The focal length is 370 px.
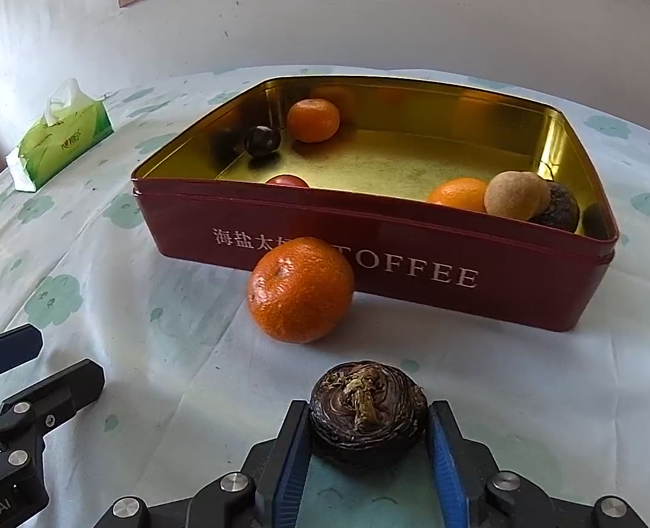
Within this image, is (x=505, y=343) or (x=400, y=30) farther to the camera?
(x=400, y=30)

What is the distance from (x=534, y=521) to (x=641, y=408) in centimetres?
10.5

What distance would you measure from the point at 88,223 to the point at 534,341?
30.6cm

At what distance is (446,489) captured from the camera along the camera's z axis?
0.253 ft

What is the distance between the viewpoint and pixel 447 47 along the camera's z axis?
505 mm

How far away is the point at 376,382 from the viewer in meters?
0.11

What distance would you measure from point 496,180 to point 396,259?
5.8cm

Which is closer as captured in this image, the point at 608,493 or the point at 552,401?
the point at 608,493

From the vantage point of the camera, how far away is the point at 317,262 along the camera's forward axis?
0.13 m

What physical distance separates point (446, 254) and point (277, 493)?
10.3 cm

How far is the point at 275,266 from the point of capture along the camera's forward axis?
0.14 metres

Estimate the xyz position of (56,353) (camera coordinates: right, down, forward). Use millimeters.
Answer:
(-149, 41, 160)

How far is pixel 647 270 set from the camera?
161 millimetres

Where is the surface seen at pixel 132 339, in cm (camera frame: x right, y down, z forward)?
(-9.4, 3.3, 16.1)

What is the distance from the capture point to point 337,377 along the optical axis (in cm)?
11.3

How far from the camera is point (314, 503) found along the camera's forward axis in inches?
4.00

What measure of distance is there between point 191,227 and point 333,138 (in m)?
0.16

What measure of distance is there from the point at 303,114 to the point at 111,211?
6.53 inches

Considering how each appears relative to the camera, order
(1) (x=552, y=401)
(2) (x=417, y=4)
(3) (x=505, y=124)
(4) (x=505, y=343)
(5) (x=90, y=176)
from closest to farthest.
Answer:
(1) (x=552, y=401)
(4) (x=505, y=343)
(3) (x=505, y=124)
(5) (x=90, y=176)
(2) (x=417, y=4)

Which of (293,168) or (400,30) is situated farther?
(400,30)

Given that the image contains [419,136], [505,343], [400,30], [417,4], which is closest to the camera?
[505,343]

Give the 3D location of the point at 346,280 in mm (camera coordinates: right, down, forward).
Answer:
(8, 6, 137)

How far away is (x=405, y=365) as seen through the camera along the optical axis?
0.449 feet
